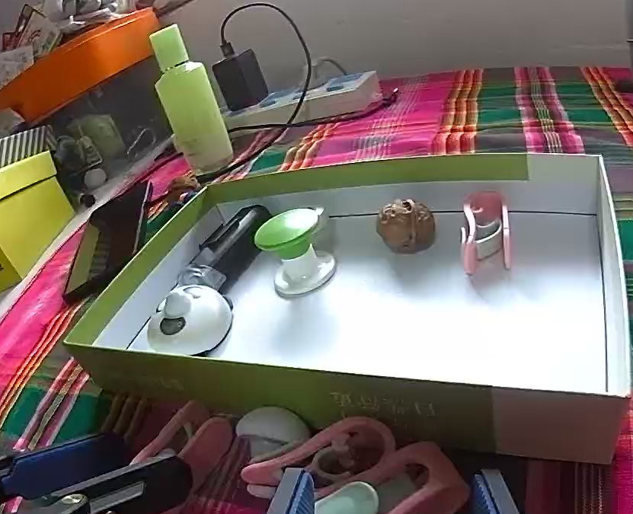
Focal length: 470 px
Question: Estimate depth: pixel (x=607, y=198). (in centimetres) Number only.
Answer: 16.9

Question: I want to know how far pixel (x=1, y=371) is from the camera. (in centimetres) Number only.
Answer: 30.5

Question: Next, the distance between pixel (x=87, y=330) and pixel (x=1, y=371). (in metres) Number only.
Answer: 0.160

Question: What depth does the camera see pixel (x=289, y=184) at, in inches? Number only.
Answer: 11.3

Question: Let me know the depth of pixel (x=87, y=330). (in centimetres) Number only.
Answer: 22.5

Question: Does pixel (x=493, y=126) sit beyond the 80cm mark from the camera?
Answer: no

